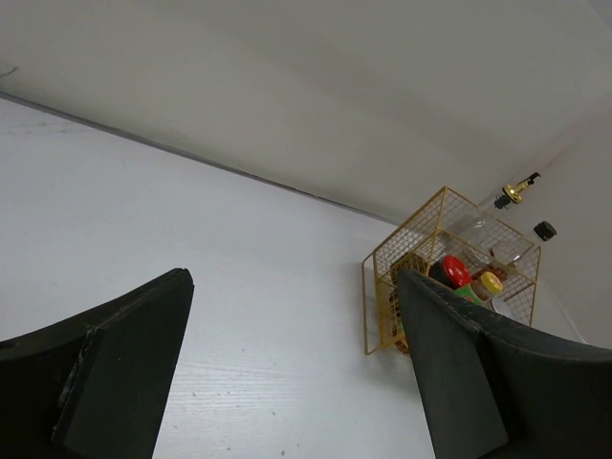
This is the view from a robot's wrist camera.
Input: Which has the larger distance to the camera, the point at (358, 414) or the point at (587, 122)?
(A) the point at (358, 414)
(B) the point at (587, 122)
Output: (B)
Input: How far does the camera sit from the point at (474, 323)?
(A) 8.8 cm
(B) 19.1 cm
Output: (A)
Input: what depth is the point at (51, 54) at
(A) 53.9 cm
(B) 82.4 cm
Output: (A)
Input: How much distance separates the camera from the point at (134, 409)?
(A) 9.8 cm
(B) 5.3 cm
Output: (A)
Input: Find the depth of the point at (199, 102).
(A) 16.5 cm
(B) 32.5 cm
(C) 63.8 cm
Output: (C)
Input: So how far is the point at (51, 54) from the point at (199, 102)?
(A) 35.8 cm
(B) 99.2 cm
(C) 59.6 cm
(D) 21.5 cm
Output: (D)
